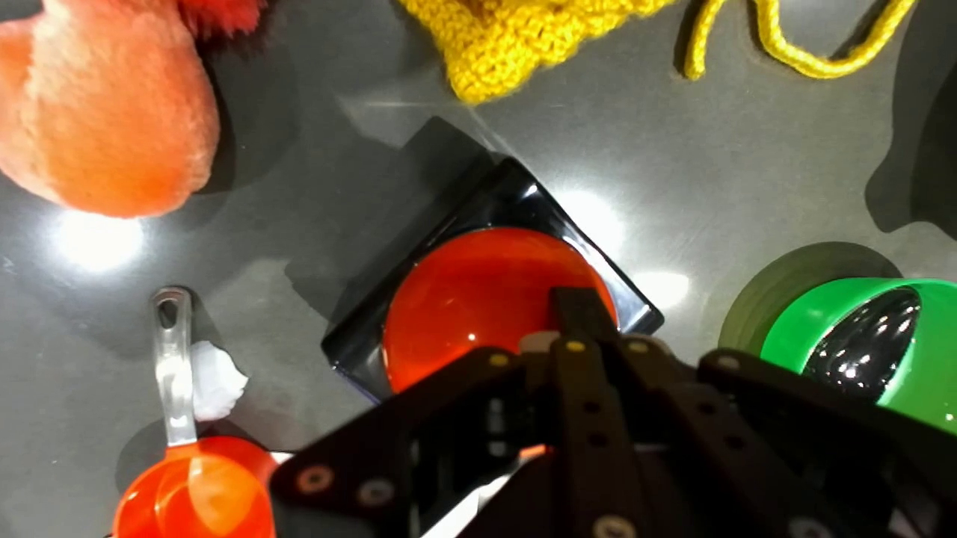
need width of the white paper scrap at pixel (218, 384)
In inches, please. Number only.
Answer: 1.1
